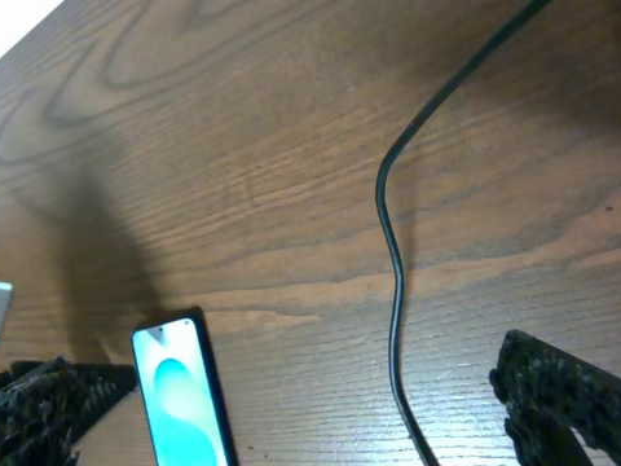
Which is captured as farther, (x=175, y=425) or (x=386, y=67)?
(x=175, y=425)

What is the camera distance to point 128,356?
1.143 feet

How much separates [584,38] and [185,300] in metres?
0.296

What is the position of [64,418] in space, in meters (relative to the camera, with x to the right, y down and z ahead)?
(-0.051, 0.039, 0.082)

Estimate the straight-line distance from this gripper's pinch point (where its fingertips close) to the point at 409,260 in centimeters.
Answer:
17.3

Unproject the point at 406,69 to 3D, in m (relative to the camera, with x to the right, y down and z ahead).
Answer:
(0.057, -0.098, 0.256)

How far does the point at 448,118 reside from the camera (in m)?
0.246

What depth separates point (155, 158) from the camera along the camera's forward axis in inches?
13.38

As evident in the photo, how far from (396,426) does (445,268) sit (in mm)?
98

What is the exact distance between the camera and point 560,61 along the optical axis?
22.4cm

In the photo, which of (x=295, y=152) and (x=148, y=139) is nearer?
(x=295, y=152)

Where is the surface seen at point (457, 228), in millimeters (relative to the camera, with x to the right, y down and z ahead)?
(81, -3, 243)

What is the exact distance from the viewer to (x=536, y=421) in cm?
8.1

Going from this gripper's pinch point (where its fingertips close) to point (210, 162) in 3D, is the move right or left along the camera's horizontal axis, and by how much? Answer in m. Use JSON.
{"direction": "left", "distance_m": 0.068}

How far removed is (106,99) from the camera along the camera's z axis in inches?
14.46

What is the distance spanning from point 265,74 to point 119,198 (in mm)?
171

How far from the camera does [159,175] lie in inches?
13.28

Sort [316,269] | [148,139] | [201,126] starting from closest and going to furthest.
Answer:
1. [316,269]
2. [201,126]
3. [148,139]

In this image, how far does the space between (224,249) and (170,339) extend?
0.277 feet

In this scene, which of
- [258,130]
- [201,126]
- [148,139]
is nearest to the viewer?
[258,130]

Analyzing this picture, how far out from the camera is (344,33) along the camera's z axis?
0.895 feet

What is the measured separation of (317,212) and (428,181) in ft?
0.235

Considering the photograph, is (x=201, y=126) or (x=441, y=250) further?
(x=201, y=126)

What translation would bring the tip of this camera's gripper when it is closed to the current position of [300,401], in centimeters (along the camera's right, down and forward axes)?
(0.3, 7.8, 18.6)

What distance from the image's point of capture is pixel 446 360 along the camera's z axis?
24.3cm

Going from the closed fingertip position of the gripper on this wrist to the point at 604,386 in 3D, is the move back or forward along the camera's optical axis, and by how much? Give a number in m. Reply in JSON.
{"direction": "back", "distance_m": 0.023}

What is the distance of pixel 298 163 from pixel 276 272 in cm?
7.6
